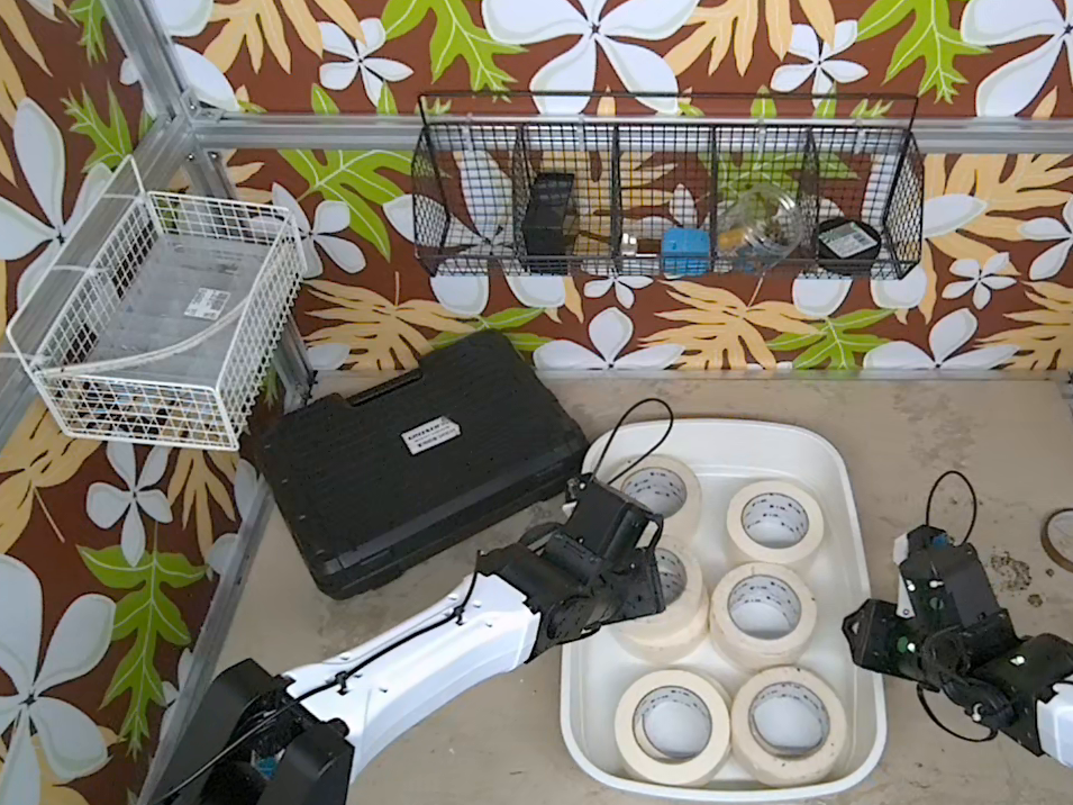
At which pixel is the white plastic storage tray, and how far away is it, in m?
(754, 675), 0.866 m
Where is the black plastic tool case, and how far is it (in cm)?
(399, 468), 105.1 cm
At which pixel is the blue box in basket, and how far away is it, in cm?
(687, 250), 96.9 cm
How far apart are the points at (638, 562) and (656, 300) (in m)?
0.503
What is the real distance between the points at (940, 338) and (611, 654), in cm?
68.6
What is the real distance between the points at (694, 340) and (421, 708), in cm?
82.1
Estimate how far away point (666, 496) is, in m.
1.085
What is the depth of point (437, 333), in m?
1.221
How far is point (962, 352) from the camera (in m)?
1.251
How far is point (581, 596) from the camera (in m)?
0.640
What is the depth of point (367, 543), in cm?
96.8
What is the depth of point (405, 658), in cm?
51.4
